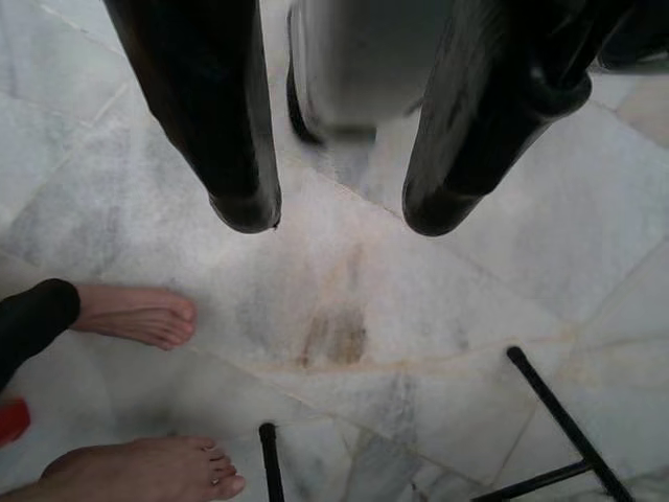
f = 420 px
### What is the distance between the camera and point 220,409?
617mm

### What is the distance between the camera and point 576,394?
686mm

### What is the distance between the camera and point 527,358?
674mm

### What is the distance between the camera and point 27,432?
582mm

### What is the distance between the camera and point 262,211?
93mm

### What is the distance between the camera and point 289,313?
622mm

